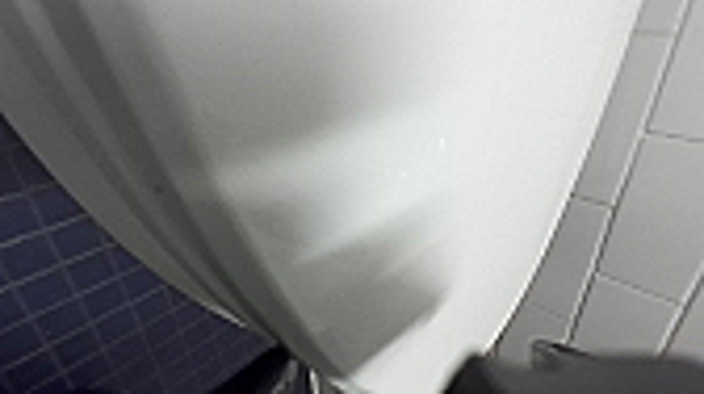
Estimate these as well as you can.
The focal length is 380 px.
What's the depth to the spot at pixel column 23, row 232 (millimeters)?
Roughly 436 mm.
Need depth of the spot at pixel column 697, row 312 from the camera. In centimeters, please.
Estimated at 38.0 cm.
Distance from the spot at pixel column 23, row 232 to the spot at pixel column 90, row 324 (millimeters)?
Estimated: 163 mm.
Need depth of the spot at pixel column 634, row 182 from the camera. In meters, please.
It's roughly 0.383 m from the lens.
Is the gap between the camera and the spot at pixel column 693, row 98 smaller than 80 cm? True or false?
true
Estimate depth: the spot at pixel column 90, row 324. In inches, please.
That's 20.6 in.
